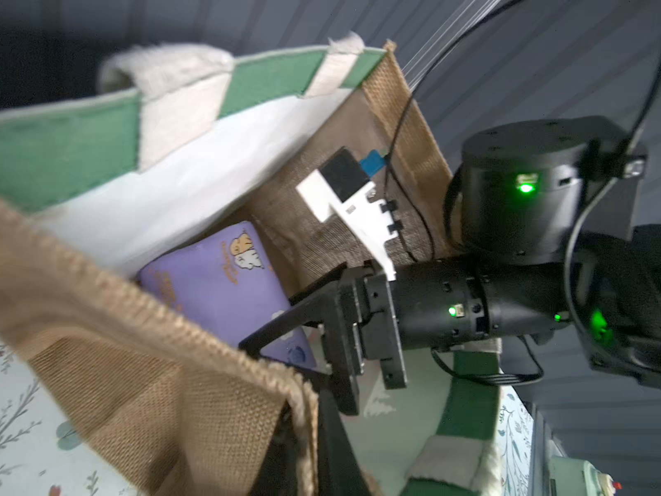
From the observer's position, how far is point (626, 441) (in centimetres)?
60.4

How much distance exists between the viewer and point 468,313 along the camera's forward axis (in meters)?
0.171

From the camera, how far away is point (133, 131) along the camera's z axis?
0.244ft

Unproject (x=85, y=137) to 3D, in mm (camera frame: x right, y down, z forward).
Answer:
(-62, -26, 64)

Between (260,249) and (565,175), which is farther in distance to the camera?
(260,249)

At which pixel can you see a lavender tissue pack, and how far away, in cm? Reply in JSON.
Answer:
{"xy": [219, 291], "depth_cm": 21.0}

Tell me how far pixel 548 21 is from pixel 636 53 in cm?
12.9

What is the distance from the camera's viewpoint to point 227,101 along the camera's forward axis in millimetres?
99

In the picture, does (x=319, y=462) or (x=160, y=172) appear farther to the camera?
(x=160, y=172)

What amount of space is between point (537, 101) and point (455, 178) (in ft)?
1.668

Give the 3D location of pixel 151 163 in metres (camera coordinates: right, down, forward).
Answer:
(-0.063, -0.028, 0.092)

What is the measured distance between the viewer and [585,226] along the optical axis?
0.146 meters

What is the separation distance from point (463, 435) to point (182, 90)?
22.8 centimetres

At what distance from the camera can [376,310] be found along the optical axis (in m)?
0.157

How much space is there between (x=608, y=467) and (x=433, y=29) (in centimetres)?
90.9

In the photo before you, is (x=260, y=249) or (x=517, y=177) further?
(x=260, y=249)

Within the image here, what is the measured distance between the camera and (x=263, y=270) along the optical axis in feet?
0.757

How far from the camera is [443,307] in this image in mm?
172
